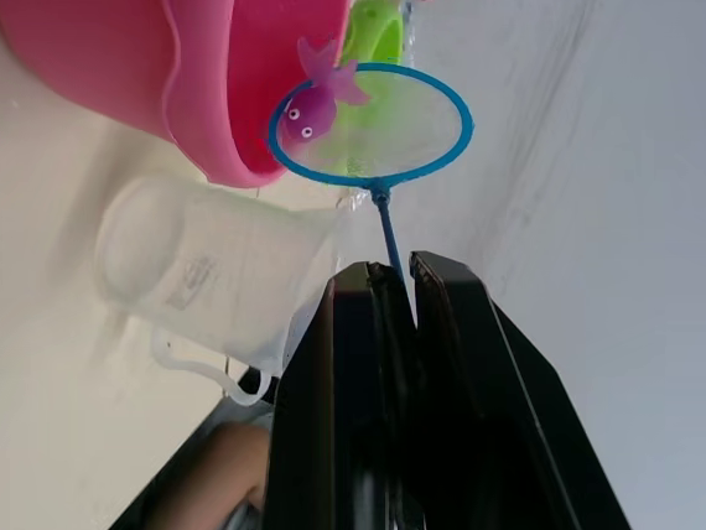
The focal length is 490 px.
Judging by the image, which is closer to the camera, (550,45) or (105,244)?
(105,244)

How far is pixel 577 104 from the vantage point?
725mm

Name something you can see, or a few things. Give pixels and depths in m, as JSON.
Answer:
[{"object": "pink fish", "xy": [309, 107], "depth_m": 0.181}]

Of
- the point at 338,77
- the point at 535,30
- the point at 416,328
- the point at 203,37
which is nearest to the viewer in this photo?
the point at 416,328

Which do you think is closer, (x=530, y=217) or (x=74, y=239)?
(x=74, y=239)

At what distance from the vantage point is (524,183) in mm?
784

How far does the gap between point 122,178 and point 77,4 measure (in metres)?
0.142

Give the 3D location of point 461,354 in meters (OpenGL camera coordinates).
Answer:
(0.014, -0.012, -0.063)

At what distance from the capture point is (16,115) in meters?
0.189

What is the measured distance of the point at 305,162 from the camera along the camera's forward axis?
17.0cm

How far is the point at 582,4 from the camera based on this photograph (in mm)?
684

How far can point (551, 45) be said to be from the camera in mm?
710

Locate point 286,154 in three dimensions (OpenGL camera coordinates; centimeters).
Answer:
(-2.3, 3.9, -17.1)

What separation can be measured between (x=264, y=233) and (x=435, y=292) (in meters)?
0.192

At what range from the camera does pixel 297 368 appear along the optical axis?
67mm

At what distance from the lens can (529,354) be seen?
0.213ft

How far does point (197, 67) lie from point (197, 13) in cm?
1.4

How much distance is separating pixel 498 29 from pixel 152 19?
704 millimetres
